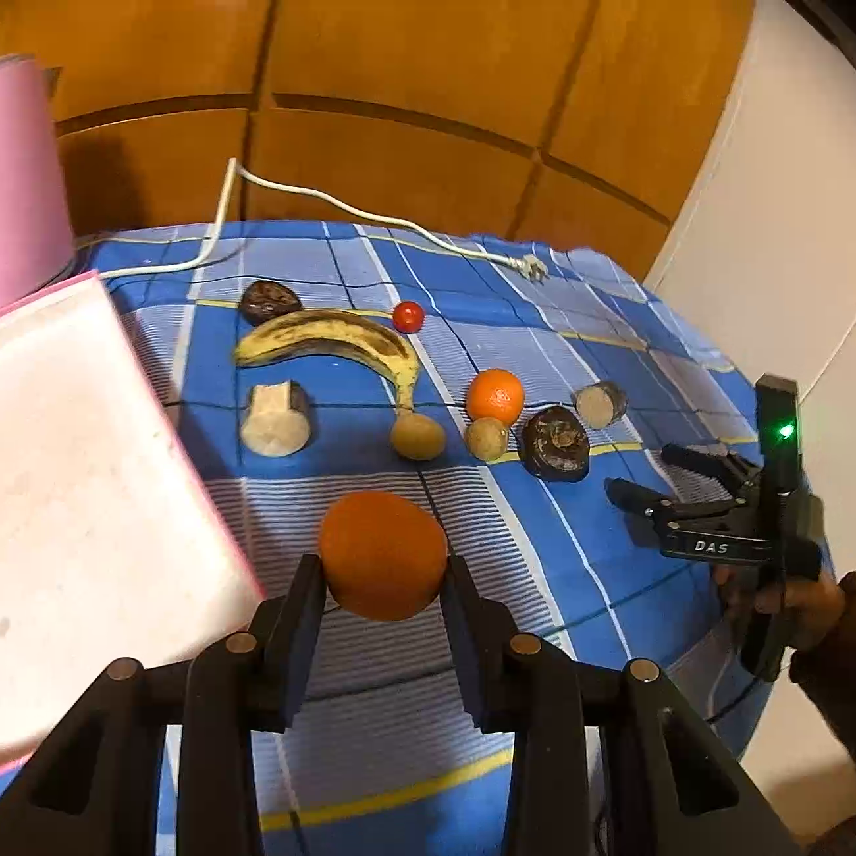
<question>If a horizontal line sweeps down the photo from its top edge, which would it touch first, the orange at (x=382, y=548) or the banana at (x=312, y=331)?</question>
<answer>the banana</answer>
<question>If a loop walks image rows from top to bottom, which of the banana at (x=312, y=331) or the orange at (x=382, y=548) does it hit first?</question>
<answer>the banana</answer>
